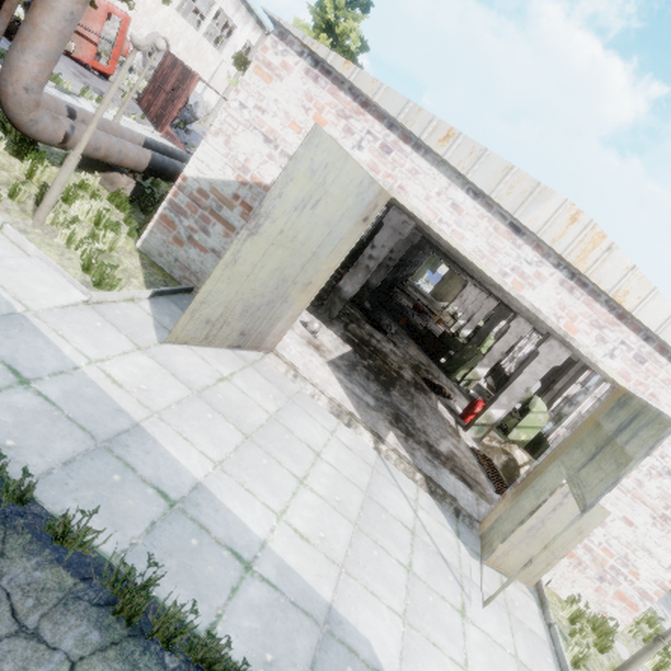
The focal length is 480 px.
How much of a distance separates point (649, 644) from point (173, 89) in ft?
86.8

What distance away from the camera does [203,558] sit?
4730 millimetres

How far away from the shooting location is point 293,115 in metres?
9.18

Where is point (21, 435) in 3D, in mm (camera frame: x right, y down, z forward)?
(-2870, 937, 4631)

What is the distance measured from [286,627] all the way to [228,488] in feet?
5.68

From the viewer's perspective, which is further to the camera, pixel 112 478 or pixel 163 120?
pixel 163 120

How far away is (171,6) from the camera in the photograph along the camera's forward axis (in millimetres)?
36103

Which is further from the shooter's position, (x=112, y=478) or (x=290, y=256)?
(x=290, y=256)

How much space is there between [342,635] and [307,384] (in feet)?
17.5

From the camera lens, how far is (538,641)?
7434 mm

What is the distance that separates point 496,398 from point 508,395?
39cm

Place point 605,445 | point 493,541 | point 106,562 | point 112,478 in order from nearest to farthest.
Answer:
point 106,562 < point 112,478 < point 605,445 < point 493,541

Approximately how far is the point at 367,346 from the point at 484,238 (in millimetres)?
7446

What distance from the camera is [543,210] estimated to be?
8.25 metres

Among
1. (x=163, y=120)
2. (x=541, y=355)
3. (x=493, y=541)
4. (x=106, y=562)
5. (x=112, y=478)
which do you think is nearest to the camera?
(x=106, y=562)

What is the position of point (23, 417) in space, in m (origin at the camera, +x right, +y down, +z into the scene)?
(-2.97, 0.80, 4.81)

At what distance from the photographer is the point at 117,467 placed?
5017 mm

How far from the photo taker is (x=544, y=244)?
8481mm

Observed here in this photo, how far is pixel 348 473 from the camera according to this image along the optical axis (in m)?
8.01

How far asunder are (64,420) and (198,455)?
153 centimetres

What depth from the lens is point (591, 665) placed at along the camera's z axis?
7.88m

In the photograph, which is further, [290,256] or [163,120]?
[163,120]

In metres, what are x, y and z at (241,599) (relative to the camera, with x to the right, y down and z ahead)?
(-0.89, 2.53, 4.60)
